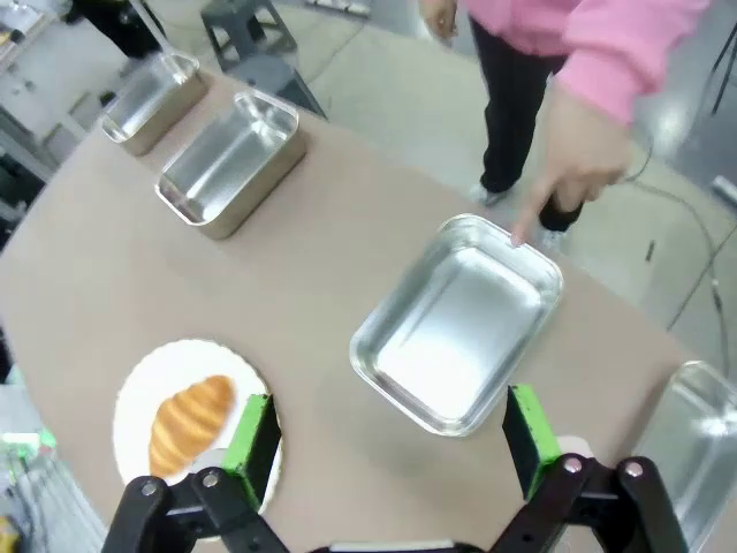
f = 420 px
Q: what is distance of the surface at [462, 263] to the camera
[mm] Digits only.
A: 423
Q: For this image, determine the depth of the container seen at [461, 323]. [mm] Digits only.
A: 403
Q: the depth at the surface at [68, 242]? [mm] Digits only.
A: 558
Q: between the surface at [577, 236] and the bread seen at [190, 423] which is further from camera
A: surface at [577, 236]
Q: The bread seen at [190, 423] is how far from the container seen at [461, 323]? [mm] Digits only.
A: 292
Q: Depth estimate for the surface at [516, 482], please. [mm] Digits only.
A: 342
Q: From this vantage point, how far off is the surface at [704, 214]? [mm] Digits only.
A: 1246
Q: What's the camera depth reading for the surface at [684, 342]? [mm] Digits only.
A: 1121
